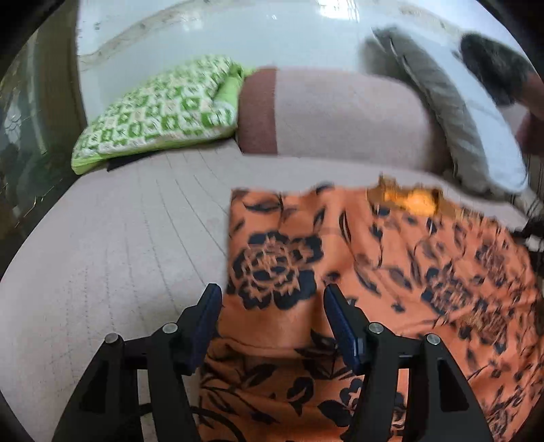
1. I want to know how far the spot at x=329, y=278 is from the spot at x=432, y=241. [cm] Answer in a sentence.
It comes to 15.1 centimetres.
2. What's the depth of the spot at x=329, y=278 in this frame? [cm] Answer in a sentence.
The camera is 15.0 centimetres from the spot at x=329, y=278.
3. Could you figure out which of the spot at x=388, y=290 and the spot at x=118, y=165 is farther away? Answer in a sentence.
The spot at x=118, y=165 is the more distant one.
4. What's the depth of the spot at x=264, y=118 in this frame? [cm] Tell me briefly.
39.2 centimetres, roughly.
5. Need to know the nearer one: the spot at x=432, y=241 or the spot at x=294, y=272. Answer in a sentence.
The spot at x=294, y=272 is closest.
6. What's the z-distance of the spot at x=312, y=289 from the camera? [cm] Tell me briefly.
About 14.2 centimetres from the camera.
